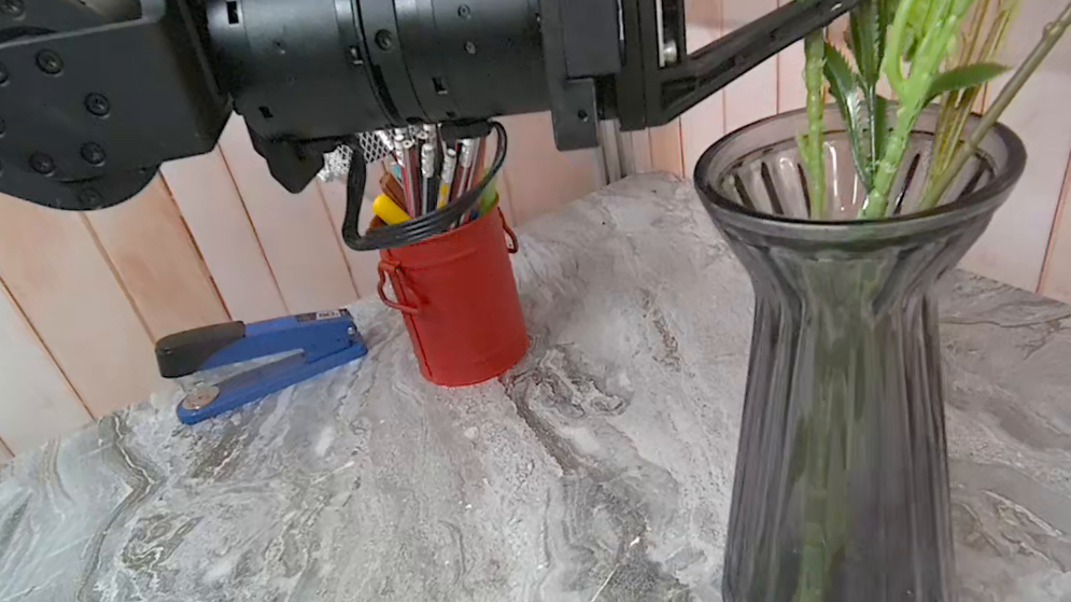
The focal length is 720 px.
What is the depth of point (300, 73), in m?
0.214
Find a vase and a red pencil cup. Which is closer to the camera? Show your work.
Vase: at (843, 519), depth: about 27.4 cm
Red pencil cup: at (448, 281), depth: about 51.9 cm
Depths: 27.4 < 51.9
Closer to the camera: vase
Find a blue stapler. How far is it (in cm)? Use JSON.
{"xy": [319, 340], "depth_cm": 60.3}
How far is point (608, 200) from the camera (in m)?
0.799
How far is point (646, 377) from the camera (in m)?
0.530
